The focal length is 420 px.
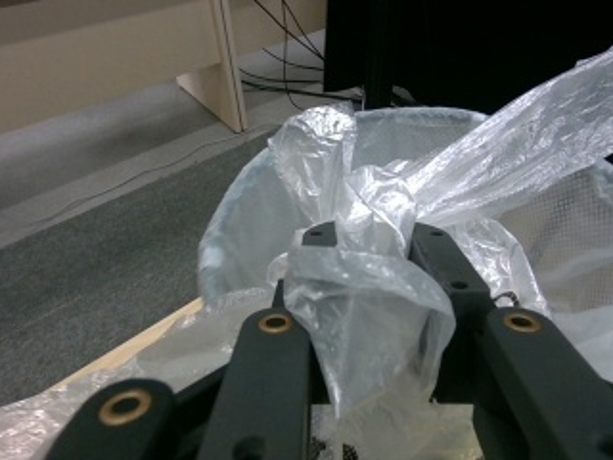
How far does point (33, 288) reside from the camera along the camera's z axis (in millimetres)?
1325

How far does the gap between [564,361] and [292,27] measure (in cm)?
185.7

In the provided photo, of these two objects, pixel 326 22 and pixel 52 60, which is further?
pixel 326 22

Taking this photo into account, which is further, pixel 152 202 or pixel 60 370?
pixel 152 202

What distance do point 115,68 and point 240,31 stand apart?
0.475 metres

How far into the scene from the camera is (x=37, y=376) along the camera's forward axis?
3.721 feet

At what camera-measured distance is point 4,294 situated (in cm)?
131.6

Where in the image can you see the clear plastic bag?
[366,288]

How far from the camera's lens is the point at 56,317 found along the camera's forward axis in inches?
49.32

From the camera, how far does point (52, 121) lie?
1.955 m

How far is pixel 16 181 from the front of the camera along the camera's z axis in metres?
1.679

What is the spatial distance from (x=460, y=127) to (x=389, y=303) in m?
0.227

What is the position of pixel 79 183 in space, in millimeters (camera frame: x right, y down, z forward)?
(-861, -179, 1657)

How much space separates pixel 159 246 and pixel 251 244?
127.5 centimetres

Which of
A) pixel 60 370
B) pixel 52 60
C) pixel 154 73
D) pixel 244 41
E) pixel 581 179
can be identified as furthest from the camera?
pixel 244 41

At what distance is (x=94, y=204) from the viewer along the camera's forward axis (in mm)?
1577

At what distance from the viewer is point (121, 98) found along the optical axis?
2.074 meters

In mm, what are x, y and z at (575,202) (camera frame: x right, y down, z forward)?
(164, -17, 239)
